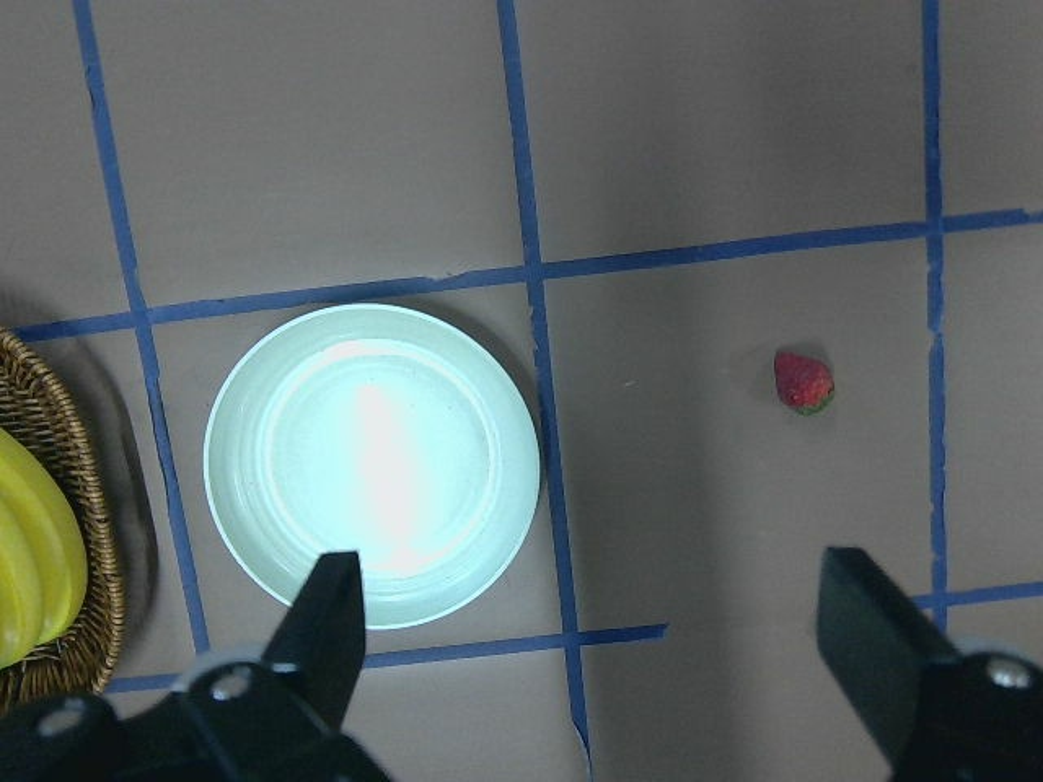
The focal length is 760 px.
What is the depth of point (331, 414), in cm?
46.0
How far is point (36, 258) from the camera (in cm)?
45.1
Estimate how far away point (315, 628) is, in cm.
11.7
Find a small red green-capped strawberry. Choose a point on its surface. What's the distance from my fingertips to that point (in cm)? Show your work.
Where the fingertips would meet: pixel (589, 573), depth ~ 15.9 cm
Small red green-capped strawberry: pixel (805, 390), depth ~ 43.6 cm
Ahead = object depth - fingertip depth = 43.6 - 15.9 = 27.7 cm
Right of the fingertips ~ 14.4 cm
Down from the fingertips ~ -3.7 cm
Straight-line distance = sqrt(ahead**2 + right**2 + down**2) = sqrt(27.7**2 + 14.4**2 + (-3.7)**2) = 31.4 cm
